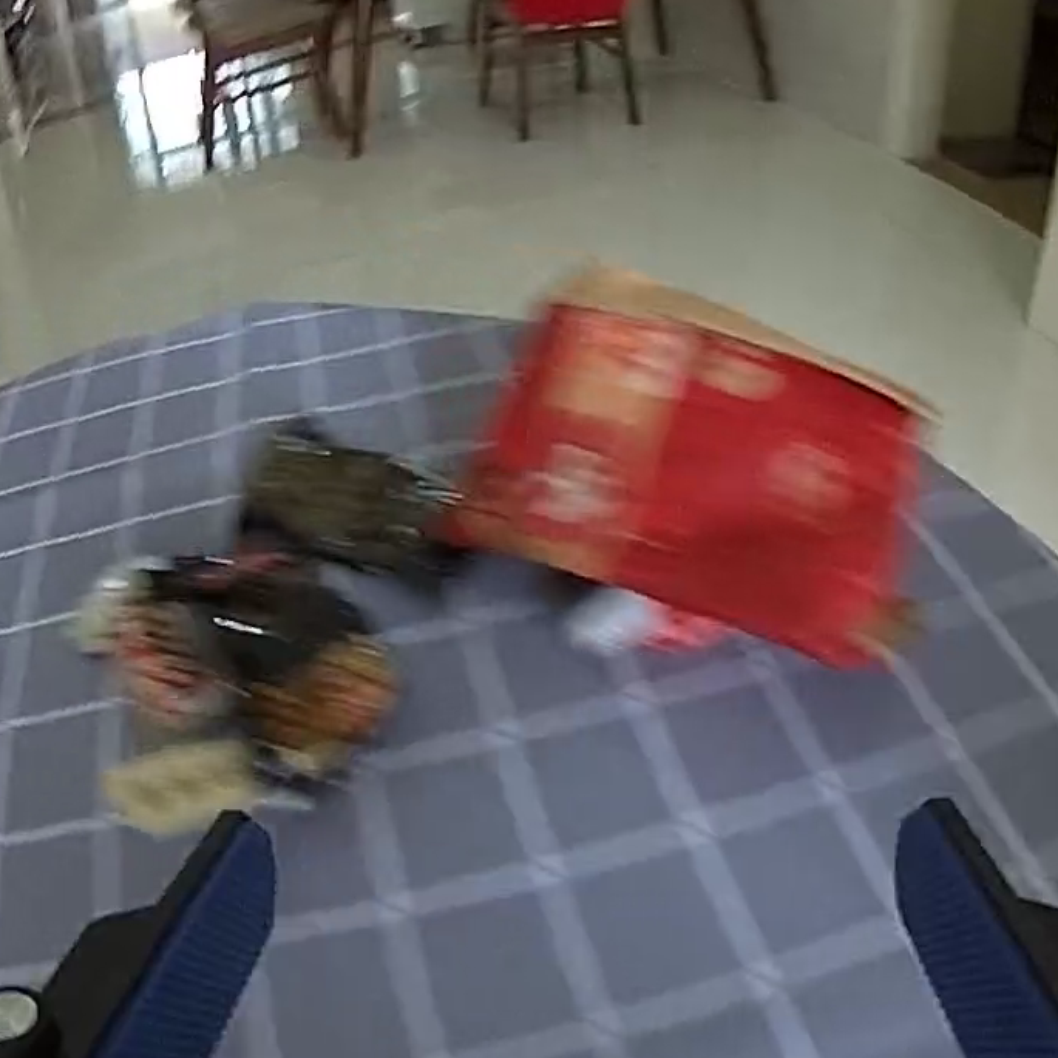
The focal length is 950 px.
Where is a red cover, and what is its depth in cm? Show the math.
Location: (671, 453)
Edge pixels: (505, 395), (900, 525)
Span in pixels = √((900 - 505)² + (525 - 395)²) = 416 px
Actual span ≈ 10.5 cm
Depth = focal length × actual span / span in pixels = 950 × 10.5 / 416 = 24.0 cm
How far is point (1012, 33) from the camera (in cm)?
238.2
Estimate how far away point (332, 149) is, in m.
2.696
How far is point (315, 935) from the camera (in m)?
0.188
